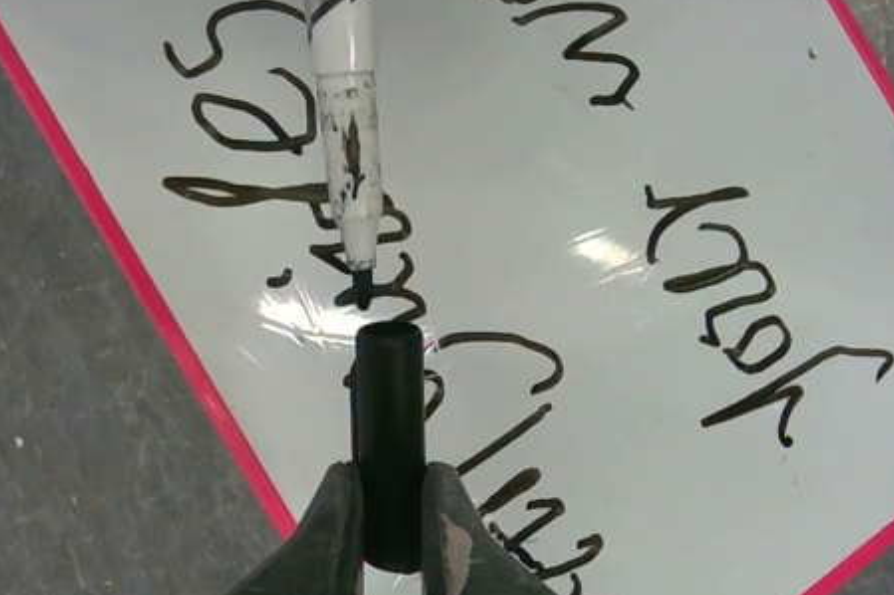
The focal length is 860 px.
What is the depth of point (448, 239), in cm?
27.3
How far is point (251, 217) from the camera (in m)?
0.259
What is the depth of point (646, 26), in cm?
30.2
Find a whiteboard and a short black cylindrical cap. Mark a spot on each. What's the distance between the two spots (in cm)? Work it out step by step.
Whiteboard: pixel (687, 265), depth ≈ 29.2 cm
Short black cylindrical cap: pixel (389, 440), depth ≈ 13.5 cm
Gap across the image ≈ 10.9 cm
Depth gap = 29.2 − 13.5 = 15.7 cm
Straight-line distance = √(gap across the image² + depth gap²) = √(10.9² + 15.7²) = 19.1 cm
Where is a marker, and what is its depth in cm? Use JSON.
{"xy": [347, 136], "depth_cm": 12.2}
